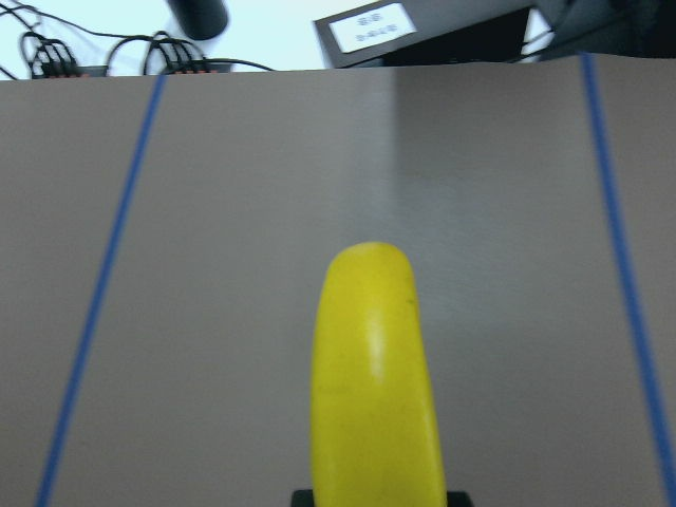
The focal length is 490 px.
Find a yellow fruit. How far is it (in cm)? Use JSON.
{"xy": [376, 453], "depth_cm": 12.6}
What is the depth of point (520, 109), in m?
0.419
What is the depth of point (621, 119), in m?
0.404
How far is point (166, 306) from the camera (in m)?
0.379
